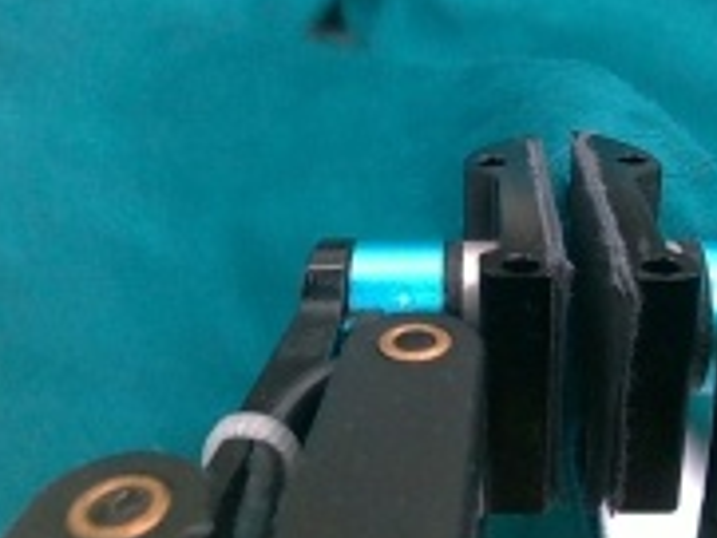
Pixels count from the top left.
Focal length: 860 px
<question>Please tell me the depth of point (338, 401) as seen from the camera. [cm]</question>
<answer>6.8 cm</answer>
<question>Is the camera more than 12 cm away from point (45, 203)?</question>
<answer>yes</answer>
<question>quick q: point (112, 270) farther from cam than point (330, 326)?</question>
<answer>yes</answer>
<question>Does point (322, 89) lie farther from the camera than point (358, 259)?</question>
<answer>yes</answer>
<question>What distance separates point (211, 140) from the camera (cm)?</question>
<answer>19.5 cm</answer>
<question>How long would a straight line from point (358, 259) to point (338, 401) be (cm)?</question>
<answer>3.0 cm</answer>
